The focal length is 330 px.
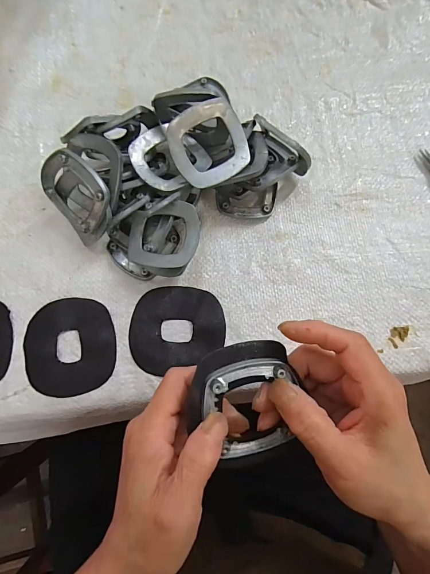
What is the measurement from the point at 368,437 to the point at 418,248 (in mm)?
200

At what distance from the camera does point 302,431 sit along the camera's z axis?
0.576 feet

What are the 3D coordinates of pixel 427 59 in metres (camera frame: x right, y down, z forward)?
(0.224, -0.240, 0.343)

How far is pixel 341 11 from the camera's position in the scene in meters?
0.356

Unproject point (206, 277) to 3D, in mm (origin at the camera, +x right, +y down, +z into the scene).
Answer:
(-8, -9, 296)

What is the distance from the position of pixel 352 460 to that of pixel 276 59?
37.6 centimetres

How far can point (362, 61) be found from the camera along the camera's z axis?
344mm

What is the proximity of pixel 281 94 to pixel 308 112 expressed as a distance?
3.4 cm

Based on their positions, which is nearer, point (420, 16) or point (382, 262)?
point (382, 262)

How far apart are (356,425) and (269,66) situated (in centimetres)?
35.0

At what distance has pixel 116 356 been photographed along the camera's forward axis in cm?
27.9

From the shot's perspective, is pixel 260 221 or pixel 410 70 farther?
pixel 410 70

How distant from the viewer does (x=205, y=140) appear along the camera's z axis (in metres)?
0.289

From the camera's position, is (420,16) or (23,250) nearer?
(23,250)

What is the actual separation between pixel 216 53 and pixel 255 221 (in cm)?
19.6

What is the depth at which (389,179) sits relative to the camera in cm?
31.2

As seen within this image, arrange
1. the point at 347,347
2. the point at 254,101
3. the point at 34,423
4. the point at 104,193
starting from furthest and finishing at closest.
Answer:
the point at 254,101 → the point at 34,423 → the point at 104,193 → the point at 347,347

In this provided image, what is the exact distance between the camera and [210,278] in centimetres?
29.6

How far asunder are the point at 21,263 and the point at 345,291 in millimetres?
296

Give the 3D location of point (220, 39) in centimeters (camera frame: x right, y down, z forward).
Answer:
(0.6, -26.6, 35.0)

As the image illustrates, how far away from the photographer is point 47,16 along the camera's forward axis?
337 millimetres

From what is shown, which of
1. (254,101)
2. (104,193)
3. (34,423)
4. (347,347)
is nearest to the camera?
(347,347)

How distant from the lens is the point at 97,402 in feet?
0.899
